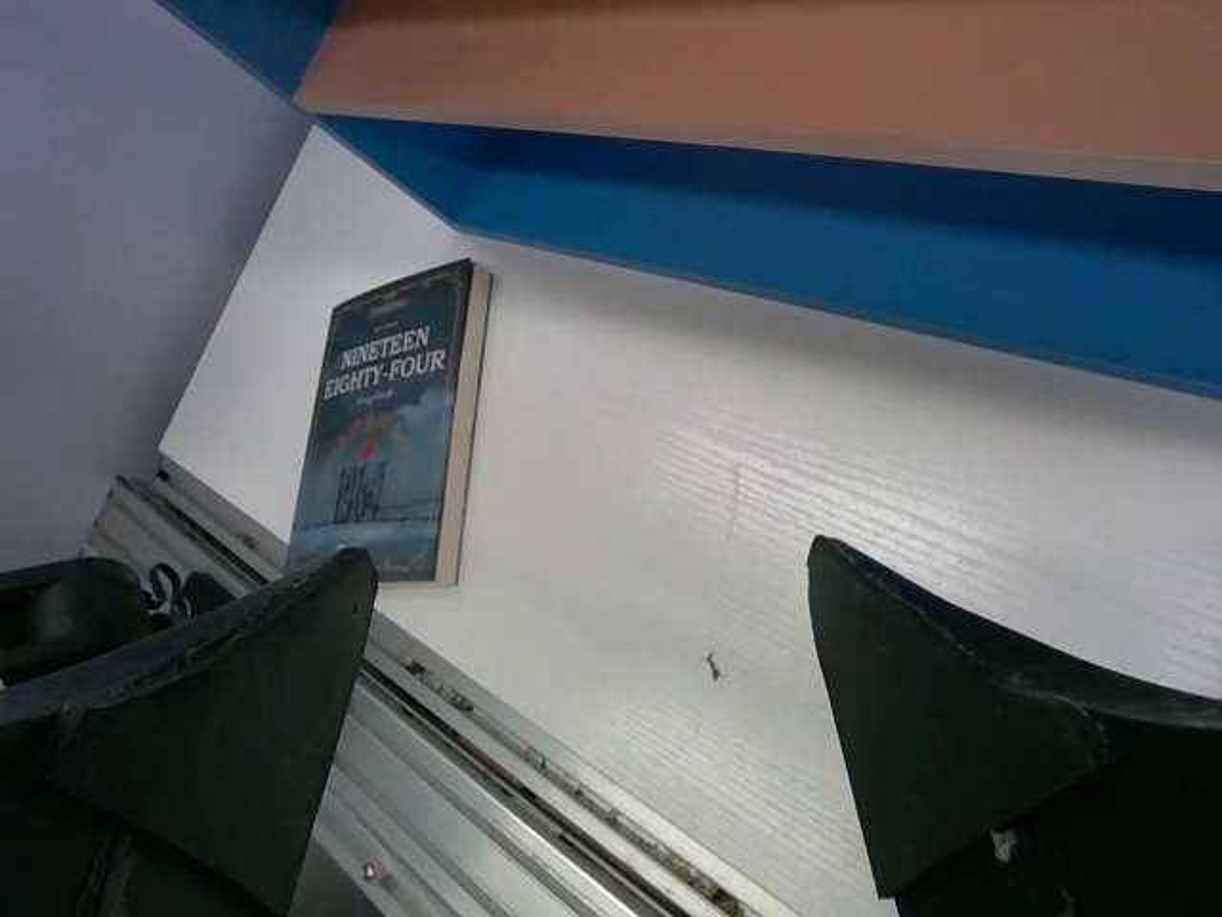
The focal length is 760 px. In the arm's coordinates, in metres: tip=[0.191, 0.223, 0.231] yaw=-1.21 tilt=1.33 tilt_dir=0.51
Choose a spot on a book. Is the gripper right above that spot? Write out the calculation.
Book: at (392, 428)
Spot straight below the gripper: (868, 678)
Error right in the image ≈ -0.264 m
Error up in the image ≈ 0.171 m
Image right, in the arm's axes = (cos(yaw), sin(yaw)) = (cos(-1.21), sin(-1.21)) = (0.353, -0.936)
Image up, in the arm's axes = (-sin(yaw), cos(yaw)) = (0.936, 0.353)
Move = error right * image right + error up * image up = -0.264 * (0.353, -0.936) + 0.171 * (0.936, 0.353) = (0.067, 0.307) m
Target = tip + move = (0.191, 0.223) + (0.067, 0.307) = (0.258, 0.530) m
Length of the move = sqrt(0.067^2 + 0.307^2) = 0.314 m
Lined up (within 0.02 m)? 0.314 >= 0.02, so no
